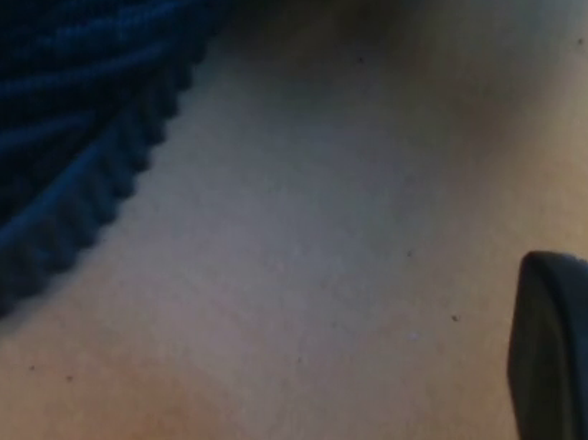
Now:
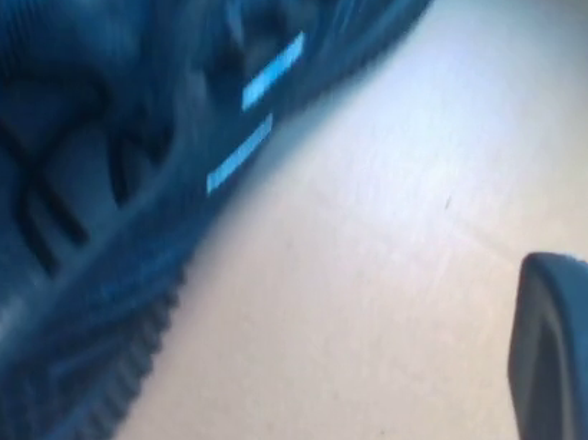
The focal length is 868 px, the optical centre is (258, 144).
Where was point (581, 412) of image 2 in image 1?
on the gripper
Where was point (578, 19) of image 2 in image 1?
out of view
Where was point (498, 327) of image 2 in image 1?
hidden
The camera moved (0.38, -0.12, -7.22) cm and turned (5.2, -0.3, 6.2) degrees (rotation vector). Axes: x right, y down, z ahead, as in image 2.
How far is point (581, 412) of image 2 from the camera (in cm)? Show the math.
Same point in image 1: it moves with the camera, so can't triangulate
Depth by eye: about 7.2 cm
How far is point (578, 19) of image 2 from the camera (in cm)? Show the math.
Same point in image 1: out of view, so can't triangulate
Depth by eye: about 31.3 cm
